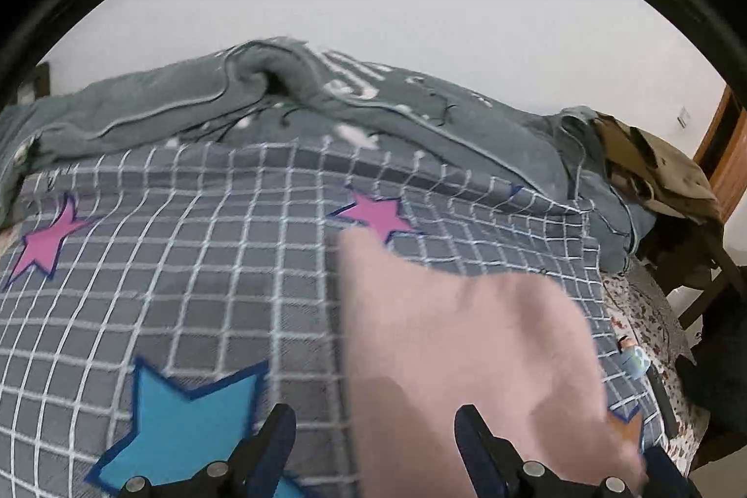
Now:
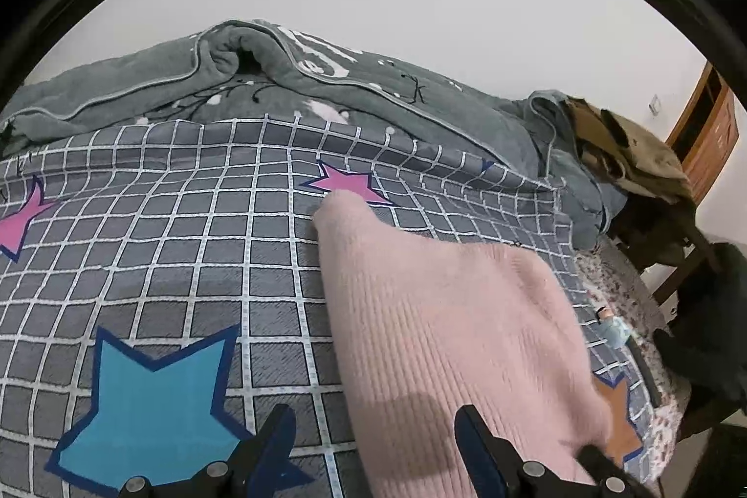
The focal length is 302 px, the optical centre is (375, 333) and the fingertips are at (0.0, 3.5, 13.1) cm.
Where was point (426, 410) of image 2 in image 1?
[434, 440]
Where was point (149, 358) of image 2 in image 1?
[185, 388]
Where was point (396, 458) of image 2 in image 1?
[401, 479]
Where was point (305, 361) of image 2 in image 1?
[331, 397]
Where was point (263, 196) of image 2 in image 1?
[292, 227]
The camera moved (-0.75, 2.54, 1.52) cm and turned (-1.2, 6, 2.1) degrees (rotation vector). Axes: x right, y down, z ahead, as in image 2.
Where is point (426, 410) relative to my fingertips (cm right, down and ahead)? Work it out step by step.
Match in image 1: (434, 440)
Lens distortion: too large to triangulate
Estimated depth ≈ 14.7 cm
Right of the camera ≈ 2.5 cm
Down from the camera ≈ 3.9 cm
Offset = (right, down, depth) − fingertips = (2.5, 3.9, 14.7) − (0.0, 3.5, 13.1) = (2.5, 0.4, 1.6) cm
Is that point where the fingertips would close? maybe
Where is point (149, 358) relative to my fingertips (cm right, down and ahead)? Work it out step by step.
Match in image 1: (185, 388)
Lens distortion: too large to triangulate
Estimated depth ≈ 15.4 cm
Right of the camera ≈ -14.6 cm
Down from the camera ≈ 1.7 cm
Offset = (right, down, depth) − fingertips = (-14.6, 1.7, 15.4) − (0.0, 3.5, 13.1) = (-14.6, -1.8, 2.3) cm
Is that point where the fingertips would close? no
